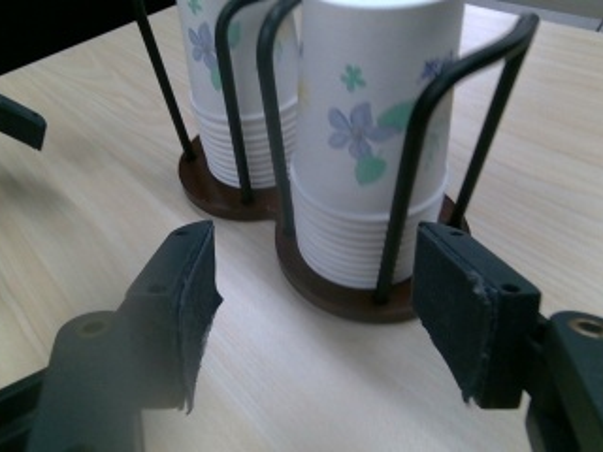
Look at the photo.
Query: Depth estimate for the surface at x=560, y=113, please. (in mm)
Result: It's roughly 316 mm from the lens.
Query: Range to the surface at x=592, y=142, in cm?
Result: Approximately 29.1 cm.
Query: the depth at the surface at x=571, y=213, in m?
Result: Close to 0.249 m.
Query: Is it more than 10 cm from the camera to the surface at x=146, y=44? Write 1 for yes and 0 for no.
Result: 1
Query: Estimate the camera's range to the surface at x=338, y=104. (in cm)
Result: 14.2 cm or so.
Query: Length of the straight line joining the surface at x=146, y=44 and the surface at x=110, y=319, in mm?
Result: About 209 mm apart.
